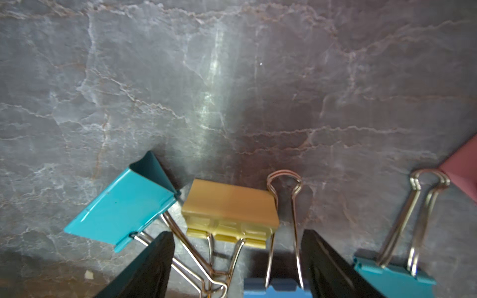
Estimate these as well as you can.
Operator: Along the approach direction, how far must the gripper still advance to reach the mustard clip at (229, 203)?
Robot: 0.010 m
